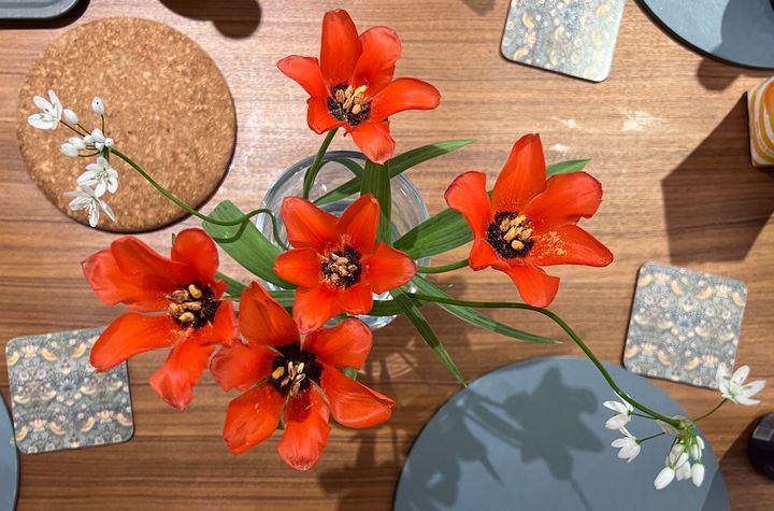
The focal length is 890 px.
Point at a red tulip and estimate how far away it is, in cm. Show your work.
Position in the image: (169, 298)
Opposite edges: (134, 238), (192, 397)
Apparent span = sqrt((192 - 134)**2 + (397 - 238)**2) = 169 px
Physical span ~ 10.6 cm
Depth = focal length * physical span / apparent span = 890 * 10.6 / 169 = 55.8 cm
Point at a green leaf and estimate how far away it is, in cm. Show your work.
Position in the image: (457, 226)
Opposite edges: (399, 250), (586, 159)
Apparent span = sqrt((586 - 399)**2 + (250 - 159)**2) = 208 px
Physical span ~ 15.5 cm
Depth = focal length * physical span / apparent span = 890 * 15.5 / 208 = 66.3 cm
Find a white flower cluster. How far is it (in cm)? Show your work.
Position in the image: (685, 434)
Opposite edges: (627, 459), (764, 384)
Apparent span = sqrt((764 - 627)**2 + (459 - 384)**2) = 156 px
Physical span ~ 10.9 cm
Depth = focal length * physical span / apparent span = 890 * 10.9 / 156 = 62.2 cm
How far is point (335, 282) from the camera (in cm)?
56.7
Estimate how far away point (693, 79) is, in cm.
88.0
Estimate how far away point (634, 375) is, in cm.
85.4
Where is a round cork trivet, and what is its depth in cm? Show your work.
Position in the image: (138, 118)
Opposite edges: (43, 54), (219, 181)
Apparent span = sqrt((219 - 43)**2 + (181 - 54)**2) = 217 px
Physical span ~ 20.4 cm
Depth = focal length * physical span / apparent span = 890 * 20.4 / 217 = 83.7 cm
